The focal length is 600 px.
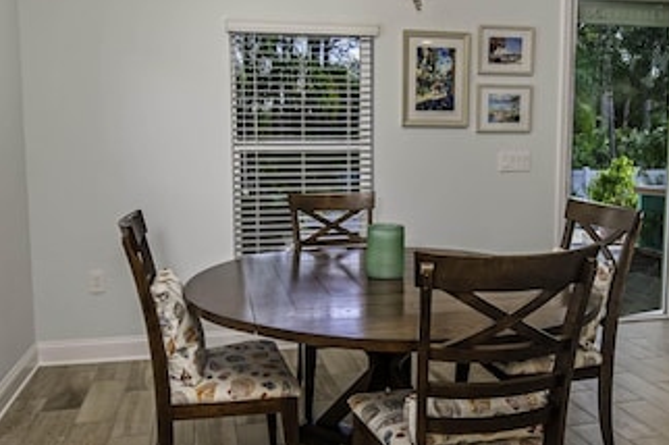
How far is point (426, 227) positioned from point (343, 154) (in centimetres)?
67

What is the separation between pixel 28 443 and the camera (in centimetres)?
245

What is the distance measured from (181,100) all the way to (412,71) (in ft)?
4.35

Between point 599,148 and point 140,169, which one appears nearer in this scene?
point 140,169

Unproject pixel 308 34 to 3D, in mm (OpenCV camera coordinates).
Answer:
(-148, -1059, 3355)

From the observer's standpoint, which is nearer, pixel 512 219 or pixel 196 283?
pixel 196 283

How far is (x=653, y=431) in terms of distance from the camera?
257cm

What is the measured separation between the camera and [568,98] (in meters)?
3.74

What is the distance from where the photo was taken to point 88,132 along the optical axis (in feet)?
10.6

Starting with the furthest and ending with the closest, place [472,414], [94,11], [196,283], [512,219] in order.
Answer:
[512,219], [94,11], [196,283], [472,414]

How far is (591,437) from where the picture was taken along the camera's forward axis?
250 cm

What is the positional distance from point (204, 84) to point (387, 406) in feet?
7.23

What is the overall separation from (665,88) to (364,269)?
9.32 feet

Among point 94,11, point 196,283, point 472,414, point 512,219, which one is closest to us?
point 472,414

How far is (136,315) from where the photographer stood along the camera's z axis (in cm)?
339

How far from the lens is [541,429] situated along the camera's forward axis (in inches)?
61.6

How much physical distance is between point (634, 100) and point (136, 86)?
3.12 m

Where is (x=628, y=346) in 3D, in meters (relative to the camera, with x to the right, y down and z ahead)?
(1.74, 0.73, 3.61)

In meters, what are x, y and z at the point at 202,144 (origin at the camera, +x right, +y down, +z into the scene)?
(-0.73, -0.44, 3.34)

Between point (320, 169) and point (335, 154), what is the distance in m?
0.12

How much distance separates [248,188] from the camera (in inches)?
135

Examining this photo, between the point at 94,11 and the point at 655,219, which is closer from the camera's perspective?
the point at 94,11

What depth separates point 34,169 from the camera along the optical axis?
3188 millimetres
